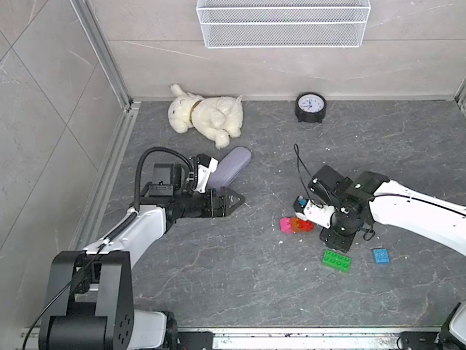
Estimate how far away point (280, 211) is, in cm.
96.4
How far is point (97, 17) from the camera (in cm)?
101.9
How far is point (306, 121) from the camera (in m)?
1.161
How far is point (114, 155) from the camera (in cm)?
112.2
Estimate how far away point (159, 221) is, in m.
0.626
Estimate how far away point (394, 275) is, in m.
0.859
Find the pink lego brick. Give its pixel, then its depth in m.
(285, 225), 0.904 m
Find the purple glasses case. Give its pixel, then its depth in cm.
(229, 166), 101.9 cm
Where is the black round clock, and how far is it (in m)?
(311, 107), 1.174 m
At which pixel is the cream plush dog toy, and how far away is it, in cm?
(218, 118), 103.2 cm
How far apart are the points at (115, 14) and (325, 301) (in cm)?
95.3
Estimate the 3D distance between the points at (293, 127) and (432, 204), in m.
0.661
